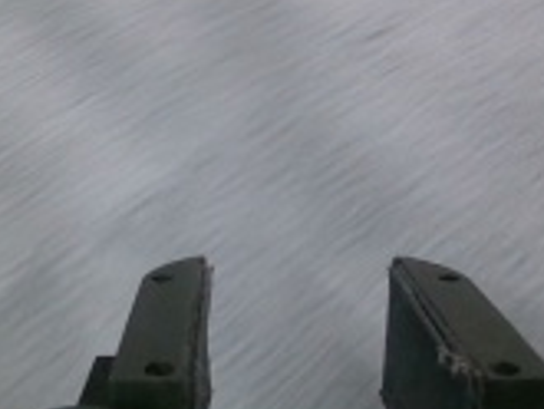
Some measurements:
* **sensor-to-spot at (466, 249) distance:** 153 millimetres
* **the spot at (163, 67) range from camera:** 199 millimetres
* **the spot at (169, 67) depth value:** 198 millimetres
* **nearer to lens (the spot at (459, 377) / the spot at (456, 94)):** the spot at (459, 377)
